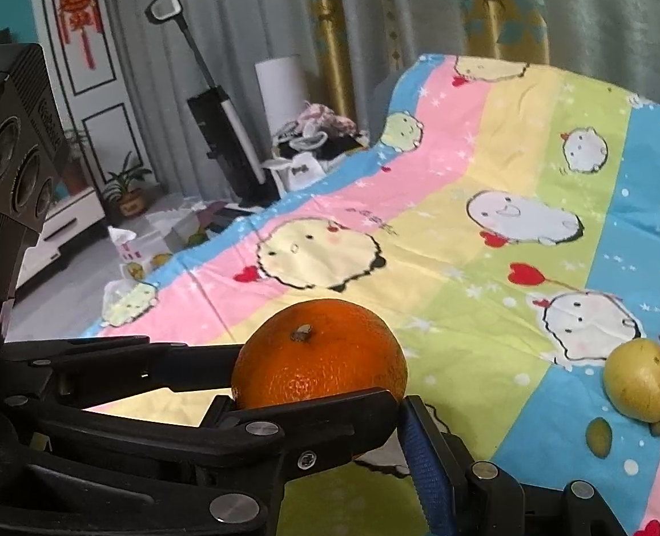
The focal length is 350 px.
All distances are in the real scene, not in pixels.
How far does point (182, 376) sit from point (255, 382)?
43mm

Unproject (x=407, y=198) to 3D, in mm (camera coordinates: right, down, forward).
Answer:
(112, -101, 495)

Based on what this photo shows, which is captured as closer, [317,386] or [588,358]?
[317,386]

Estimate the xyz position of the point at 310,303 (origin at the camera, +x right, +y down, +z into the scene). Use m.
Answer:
(-0.007, 0.013, 0.127)

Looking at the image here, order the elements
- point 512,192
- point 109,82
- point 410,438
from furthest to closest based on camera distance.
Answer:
point 109,82 → point 512,192 → point 410,438

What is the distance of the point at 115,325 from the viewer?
34.5cm

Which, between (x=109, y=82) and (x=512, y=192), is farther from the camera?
(x=109, y=82)

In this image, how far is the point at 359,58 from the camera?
0.943 meters

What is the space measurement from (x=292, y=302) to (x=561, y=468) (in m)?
0.272

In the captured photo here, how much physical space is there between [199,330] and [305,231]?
0.182m

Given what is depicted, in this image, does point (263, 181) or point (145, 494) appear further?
point (263, 181)

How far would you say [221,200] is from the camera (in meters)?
1.836

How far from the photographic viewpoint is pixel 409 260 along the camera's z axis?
14.37 inches

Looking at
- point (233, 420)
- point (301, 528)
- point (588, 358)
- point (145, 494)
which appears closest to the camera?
point (145, 494)

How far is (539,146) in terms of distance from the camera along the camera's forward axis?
0.470m

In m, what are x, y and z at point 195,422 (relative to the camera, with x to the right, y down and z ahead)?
(-0.100, 0.112, 0.229)

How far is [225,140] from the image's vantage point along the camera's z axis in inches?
50.90

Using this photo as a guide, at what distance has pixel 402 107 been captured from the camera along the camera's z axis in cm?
61.5

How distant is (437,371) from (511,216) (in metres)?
0.281

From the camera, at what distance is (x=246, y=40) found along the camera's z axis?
4.003ft

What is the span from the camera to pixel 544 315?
0.269 m

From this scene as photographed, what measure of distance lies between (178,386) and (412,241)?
32.2cm

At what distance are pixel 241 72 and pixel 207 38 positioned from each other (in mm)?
293
